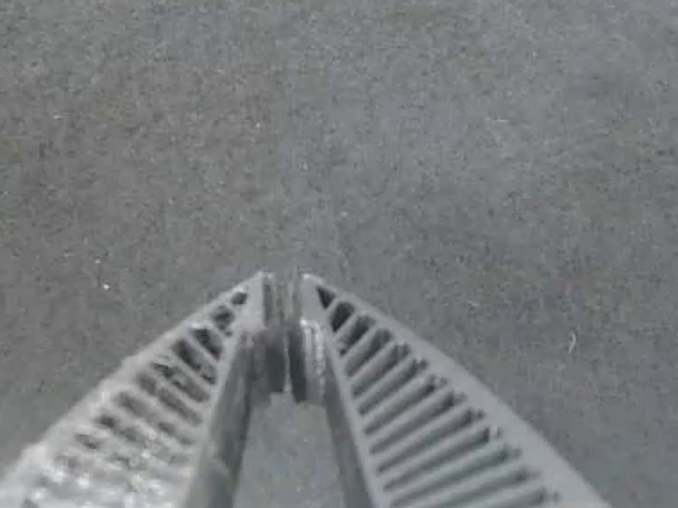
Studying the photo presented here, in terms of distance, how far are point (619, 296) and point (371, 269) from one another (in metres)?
0.054

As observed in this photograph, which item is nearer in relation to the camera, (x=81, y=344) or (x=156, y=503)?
(x=156, y=503)

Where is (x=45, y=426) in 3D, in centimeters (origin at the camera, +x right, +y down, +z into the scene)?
(-5.9, 3.4, 16.8)

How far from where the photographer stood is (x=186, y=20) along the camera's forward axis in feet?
0.642

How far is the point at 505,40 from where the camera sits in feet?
0.631

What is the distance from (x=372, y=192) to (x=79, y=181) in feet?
0.216

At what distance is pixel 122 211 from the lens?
0.593 feet

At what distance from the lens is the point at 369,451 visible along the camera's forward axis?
0.321 ft

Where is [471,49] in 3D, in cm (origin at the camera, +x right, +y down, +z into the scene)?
(3.2, -5.0, 19.2)

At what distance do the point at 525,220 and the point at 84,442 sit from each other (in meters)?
0.112

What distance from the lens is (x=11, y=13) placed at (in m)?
0.197

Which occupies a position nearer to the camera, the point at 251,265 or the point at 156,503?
the point at 156,503

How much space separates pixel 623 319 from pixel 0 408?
130mm

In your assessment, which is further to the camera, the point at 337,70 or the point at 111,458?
the point at 337,70

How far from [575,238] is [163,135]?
9.6 centimetres

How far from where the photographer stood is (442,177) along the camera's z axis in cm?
18.2

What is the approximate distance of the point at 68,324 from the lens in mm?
173

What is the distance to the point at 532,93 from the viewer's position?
0.188 m

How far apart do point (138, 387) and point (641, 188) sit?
4.90 inches

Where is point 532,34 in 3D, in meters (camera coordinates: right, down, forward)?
(0.047, -0.054, 0.193)

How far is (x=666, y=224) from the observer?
0.178 metres
